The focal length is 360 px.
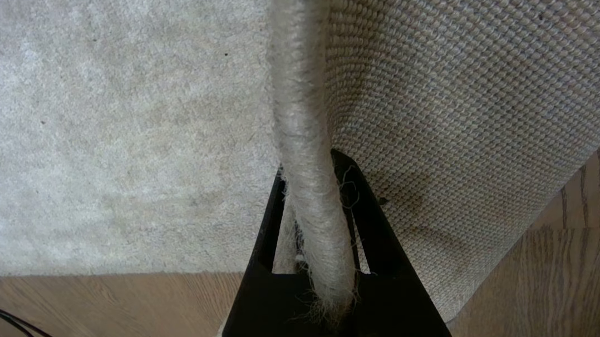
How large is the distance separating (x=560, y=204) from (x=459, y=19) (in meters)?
0.229

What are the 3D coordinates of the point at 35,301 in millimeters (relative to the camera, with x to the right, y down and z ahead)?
(-387, 194, 511)

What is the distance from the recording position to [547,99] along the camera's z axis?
0.186 m

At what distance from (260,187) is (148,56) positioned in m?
0.130

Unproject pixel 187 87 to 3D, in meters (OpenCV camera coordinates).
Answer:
(-0.079, -0.058, 0.258)

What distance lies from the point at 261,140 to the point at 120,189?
0.503 feet

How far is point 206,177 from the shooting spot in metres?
0.308

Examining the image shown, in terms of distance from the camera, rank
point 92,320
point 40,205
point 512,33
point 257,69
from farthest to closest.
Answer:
point 92,320 → point 40,205 → point 257,69 → point 512,33

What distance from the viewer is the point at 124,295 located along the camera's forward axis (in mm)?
456

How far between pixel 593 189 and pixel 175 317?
1.551ft

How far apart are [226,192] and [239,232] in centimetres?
5.0

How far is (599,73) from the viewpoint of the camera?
7.15 inches

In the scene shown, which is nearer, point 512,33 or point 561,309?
point 512,33

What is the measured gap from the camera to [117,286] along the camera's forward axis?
0.442 meters

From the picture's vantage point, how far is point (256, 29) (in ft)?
0.743

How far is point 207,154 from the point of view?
0.962ft

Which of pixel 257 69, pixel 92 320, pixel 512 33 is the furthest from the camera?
pixel 92 320

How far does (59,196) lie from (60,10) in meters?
0.193

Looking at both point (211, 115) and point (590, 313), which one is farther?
point (590, 313)

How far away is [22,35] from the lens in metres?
0.251

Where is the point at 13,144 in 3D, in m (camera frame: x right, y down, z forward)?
(-0.258, -0.022, 0.318)

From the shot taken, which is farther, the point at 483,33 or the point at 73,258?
the point at 73,258

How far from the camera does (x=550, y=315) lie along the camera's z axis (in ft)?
1.319
